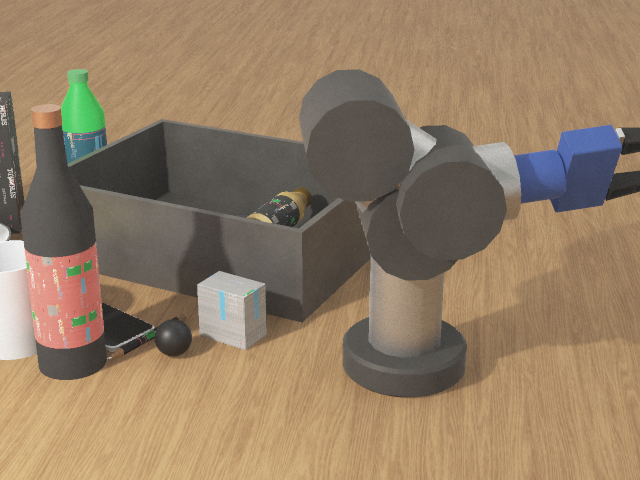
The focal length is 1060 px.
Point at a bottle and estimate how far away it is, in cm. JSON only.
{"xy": [61, 259], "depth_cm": 111.7}
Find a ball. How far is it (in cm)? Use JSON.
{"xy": [173, 337], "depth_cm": 119.9}
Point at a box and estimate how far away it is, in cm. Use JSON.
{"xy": [232, 310], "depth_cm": 122.5}
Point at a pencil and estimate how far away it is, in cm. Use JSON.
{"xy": [141, 340], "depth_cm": 124.3}
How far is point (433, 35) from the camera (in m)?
2.71
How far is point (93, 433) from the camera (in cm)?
108.2
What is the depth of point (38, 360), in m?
1.19
